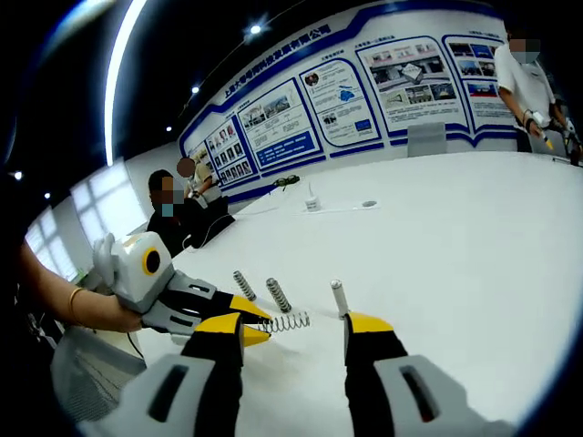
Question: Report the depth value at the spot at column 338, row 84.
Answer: 169.0 cm.

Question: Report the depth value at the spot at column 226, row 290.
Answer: 35.0 cm.

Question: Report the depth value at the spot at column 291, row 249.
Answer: 41.5 cm.

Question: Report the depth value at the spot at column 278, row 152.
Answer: 266.8 cm.

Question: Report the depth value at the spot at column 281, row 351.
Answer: 19.1 cm.

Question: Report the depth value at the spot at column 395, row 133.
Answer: 168.5 cm.

